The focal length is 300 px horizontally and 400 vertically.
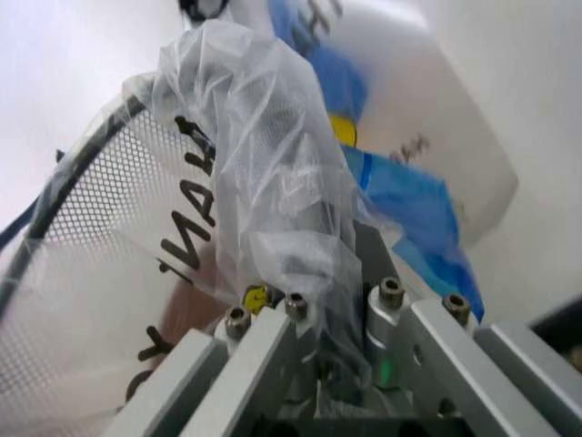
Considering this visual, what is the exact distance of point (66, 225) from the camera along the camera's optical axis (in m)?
0.174

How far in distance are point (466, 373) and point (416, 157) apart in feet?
0.886

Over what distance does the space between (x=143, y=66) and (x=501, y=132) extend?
0.423 meters

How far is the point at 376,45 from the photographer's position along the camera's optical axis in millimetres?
269

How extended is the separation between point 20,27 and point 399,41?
46.3 centimetres

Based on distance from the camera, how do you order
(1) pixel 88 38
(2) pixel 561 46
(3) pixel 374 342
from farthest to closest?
(1) pixel 88 38 → (2) pixel 561 46 → (3) pixel 374 342

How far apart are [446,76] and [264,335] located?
0.255m

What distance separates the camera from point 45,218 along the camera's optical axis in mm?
170

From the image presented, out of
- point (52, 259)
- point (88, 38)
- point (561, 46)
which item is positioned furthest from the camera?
point (88, 38)

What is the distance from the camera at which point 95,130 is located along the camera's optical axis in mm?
168

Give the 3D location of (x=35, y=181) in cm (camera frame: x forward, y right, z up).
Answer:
(45.3, -39.2, 4.5)

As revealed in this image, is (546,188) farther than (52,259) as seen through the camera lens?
Yes

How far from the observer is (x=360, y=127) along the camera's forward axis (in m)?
0.324

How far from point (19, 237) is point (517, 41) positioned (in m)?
0.424

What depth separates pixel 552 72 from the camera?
292 mm

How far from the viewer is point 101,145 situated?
170mm

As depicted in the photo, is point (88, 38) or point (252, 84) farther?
point (88, 38)

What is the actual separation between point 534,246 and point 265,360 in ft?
1.352

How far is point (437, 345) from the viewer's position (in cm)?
7.0

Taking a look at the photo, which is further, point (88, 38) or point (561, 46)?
point (88, 38)

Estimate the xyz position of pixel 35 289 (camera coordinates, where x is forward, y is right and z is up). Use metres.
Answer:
(0.164, -0.142, -0.029)

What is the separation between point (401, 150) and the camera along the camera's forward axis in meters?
0.310

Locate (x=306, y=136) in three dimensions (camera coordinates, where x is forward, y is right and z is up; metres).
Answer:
(0.110, 0.007, 0.023)
